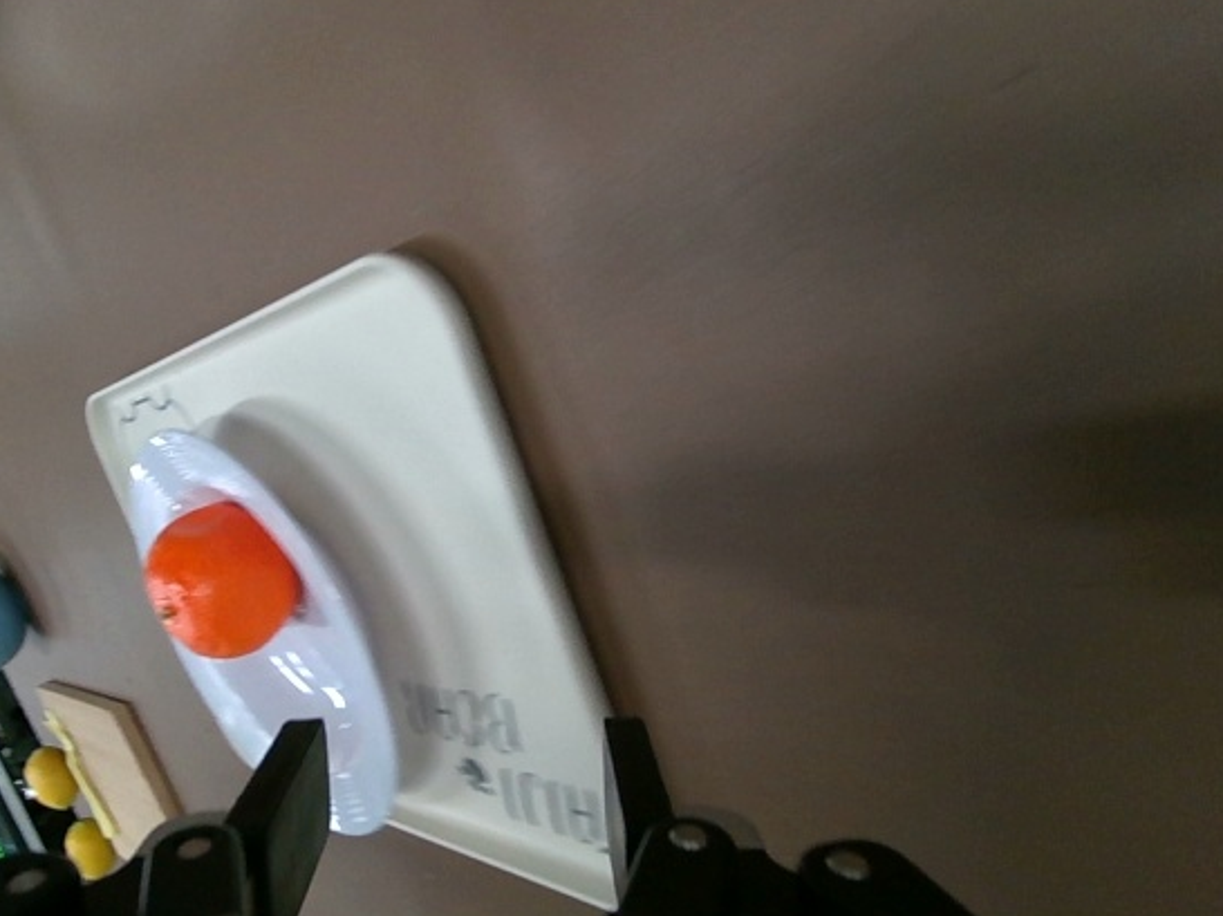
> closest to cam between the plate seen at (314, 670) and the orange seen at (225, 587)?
The orange.
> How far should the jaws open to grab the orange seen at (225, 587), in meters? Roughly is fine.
0.07 meters.
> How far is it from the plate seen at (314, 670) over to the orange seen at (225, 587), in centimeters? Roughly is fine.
9 centimeters.
